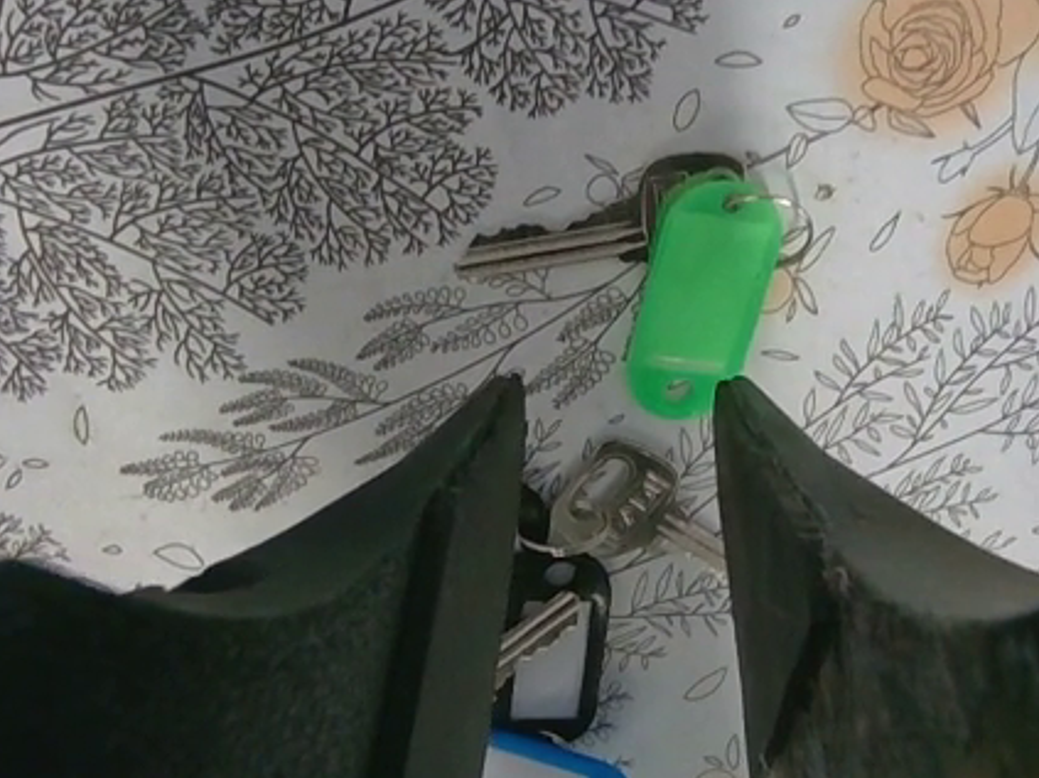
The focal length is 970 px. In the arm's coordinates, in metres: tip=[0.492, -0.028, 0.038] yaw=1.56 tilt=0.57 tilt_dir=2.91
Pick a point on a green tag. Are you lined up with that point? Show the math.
Green tag: at (718, 239)
Going straight down, the gripper lands at: (600, 323)
Offset right in the picture: about 0.020 m
Offset up in the picture: about 0.017 m
Picture right, in the arm's axes = (cos(yaw), sin(yaw)) = (cos(1.56), sin(1.56)) = (0.011, 1.000)
Picture up, in the arm's axes = (-sin(yaw), cos(yaw)) = (-1.000, 0.011)
Move = offset right * picture right + offset up * picture up = 0.020 * (0.011, 1.000) + 0.017 * (-1.000, 0.011) = (-0.017, 0.020) m
Goal = tip + move = (0.492, -0.028) + (-0.017, 0.020) = (0.475, -0.008) m
Length of the move = sqrt((-0.017)^2 + 0.020^2) = 0.026 m
Lined up (within 0.02 m)? 0.026 >= 0.02, so no
